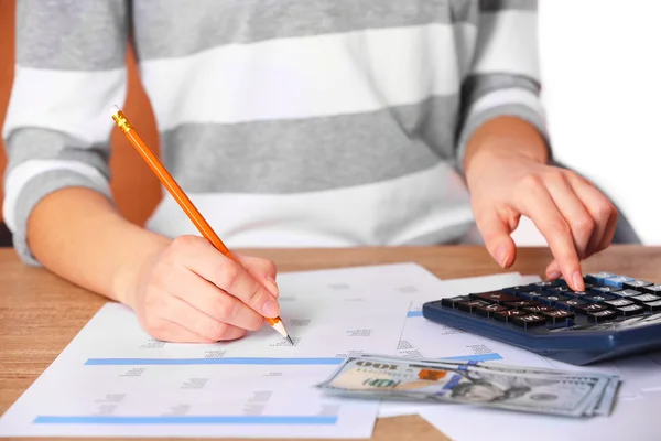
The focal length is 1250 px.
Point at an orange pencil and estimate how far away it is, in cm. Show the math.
Pixel: (181, 196)
Endpoints: (112, 106), (293, 342)
Size in the image = sqrt((293 - 112)^2 + (342 - 106)^2) = 297 px
Physical size: about 18.0 cm
Distance from the camera = focal length * physical size / size in the image = 1250 * 18.0 / 297 = 75.8 cm
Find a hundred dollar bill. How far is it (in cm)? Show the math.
Pixel: (476, 384)
Endpoints: (320, 384), (615, 395)
Size in the image = sqrt((615 - 320)^2 + (395 - 384)^2) = 295 px
Physical size: about 15.3 cm
Distance from the camera = focal length * physical size / size in the image = 1250 * 15.3 / 295 = 64.8 cm
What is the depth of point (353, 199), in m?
1.044
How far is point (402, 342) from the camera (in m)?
0.730
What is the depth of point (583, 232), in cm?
79.3
